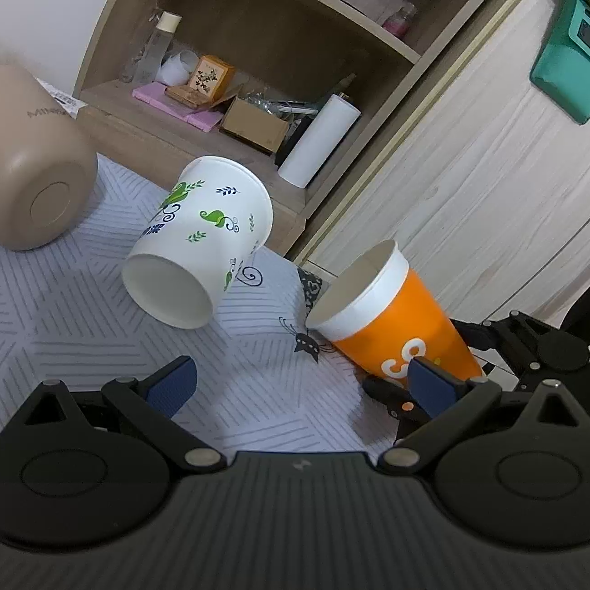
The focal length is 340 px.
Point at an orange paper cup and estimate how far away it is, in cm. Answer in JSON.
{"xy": [377, 312], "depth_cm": 18.8}
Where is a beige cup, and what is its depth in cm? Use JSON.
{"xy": [24, 162], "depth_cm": 10.2}
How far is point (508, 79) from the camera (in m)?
0.336
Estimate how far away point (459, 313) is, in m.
0.613
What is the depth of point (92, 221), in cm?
18.4
